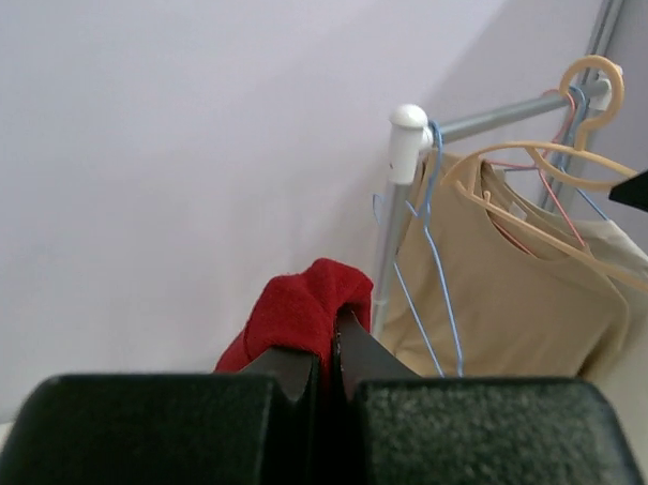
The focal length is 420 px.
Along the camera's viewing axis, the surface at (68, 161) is 57 cm out.
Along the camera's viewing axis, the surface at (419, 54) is 68 cm out.
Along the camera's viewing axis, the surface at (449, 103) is 75 cm out.
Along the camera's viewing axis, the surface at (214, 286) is 75 cm out.
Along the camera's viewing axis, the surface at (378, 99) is 69 cm out.
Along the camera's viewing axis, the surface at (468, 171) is 68 cm out.
